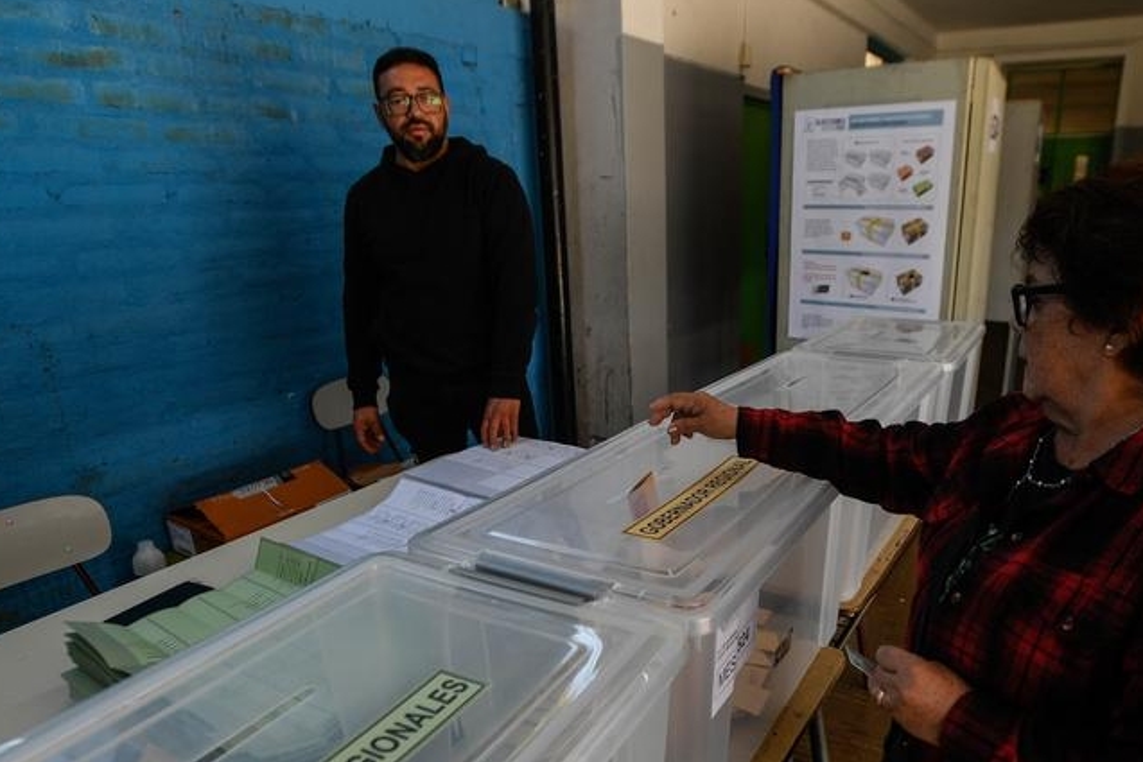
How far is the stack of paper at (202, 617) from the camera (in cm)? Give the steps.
Edge pixels: (71, 679), (335, 562)
Actual size ≈ 35.9 cm
Size in pixels = √((335 - 71)² + (679 - 562)²) = 289 px
Focal length ≈ 770 px
Distance from the camera = focal length · actual size / size in pixels = 770 · 35.9 / 289 = 95.7 cm
